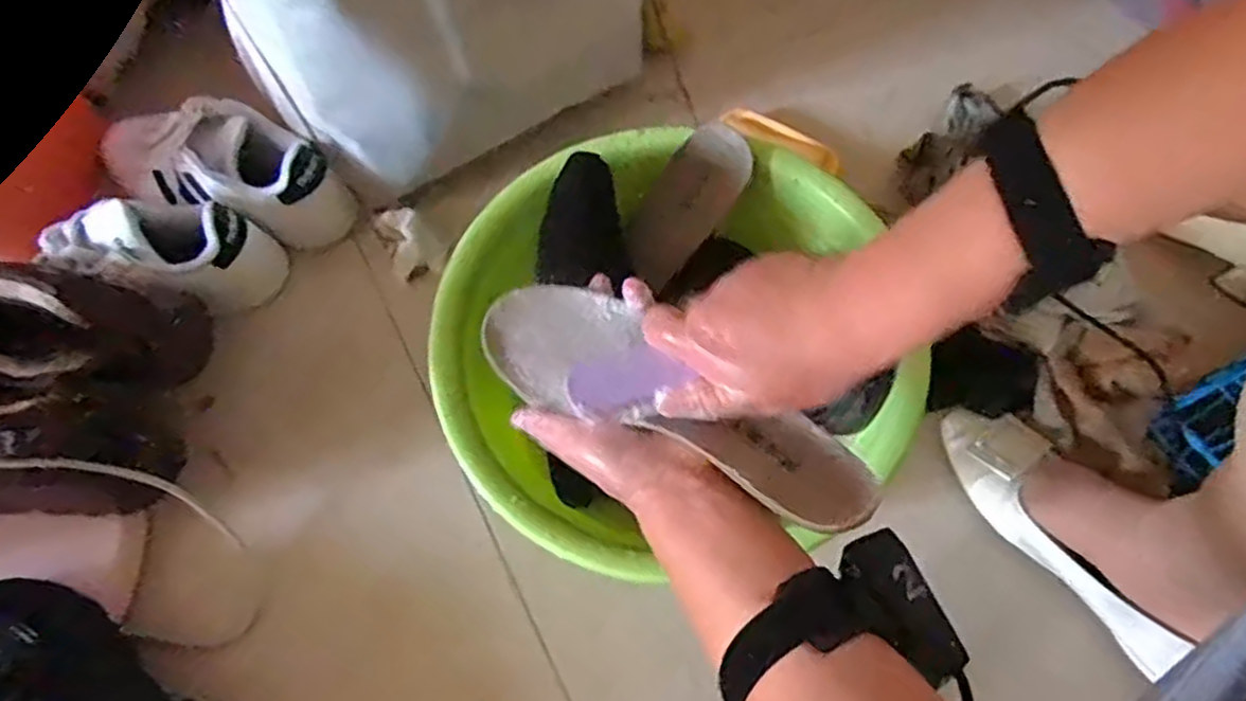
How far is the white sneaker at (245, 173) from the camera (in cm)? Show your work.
Opposite edges: (104, 134), (358, 213)
Physical span across the line of sight ≈ 26.1 cm
Span in pixels = √((358 − 104)² + (213 − 134)²) = 266 px
Focal length ≈ 760 px
Distance = focal length × physical span / span in pixels = 760 × 26.1 / 266 = 74.6 cm
